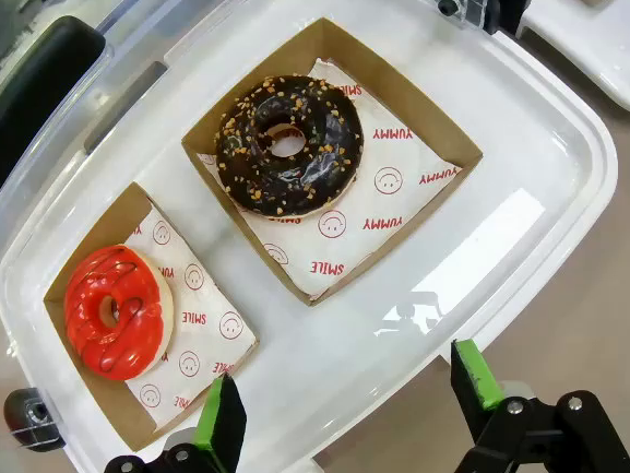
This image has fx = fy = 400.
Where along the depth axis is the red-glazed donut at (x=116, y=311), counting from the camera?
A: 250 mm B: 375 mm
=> A: 250 mm
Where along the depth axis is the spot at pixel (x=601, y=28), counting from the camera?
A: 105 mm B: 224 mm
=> B: 224 mm
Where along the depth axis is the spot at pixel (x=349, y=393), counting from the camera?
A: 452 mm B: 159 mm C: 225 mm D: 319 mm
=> C: 225 mm
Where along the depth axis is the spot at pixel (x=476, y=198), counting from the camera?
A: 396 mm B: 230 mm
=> B: 230 mm
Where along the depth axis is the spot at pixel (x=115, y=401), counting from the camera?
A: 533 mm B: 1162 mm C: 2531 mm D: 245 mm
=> D: 245 mm
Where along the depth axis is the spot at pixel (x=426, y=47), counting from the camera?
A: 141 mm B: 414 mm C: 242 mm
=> C: 242 mm
